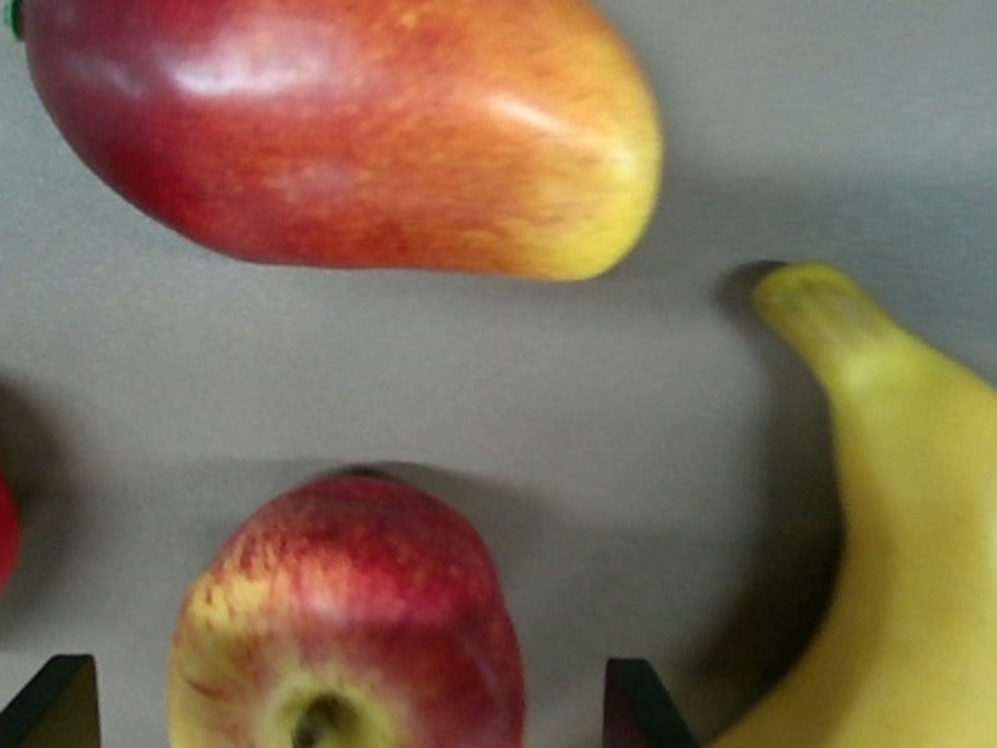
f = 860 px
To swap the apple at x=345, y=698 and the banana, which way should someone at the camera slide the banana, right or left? left
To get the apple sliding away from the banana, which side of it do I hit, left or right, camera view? right
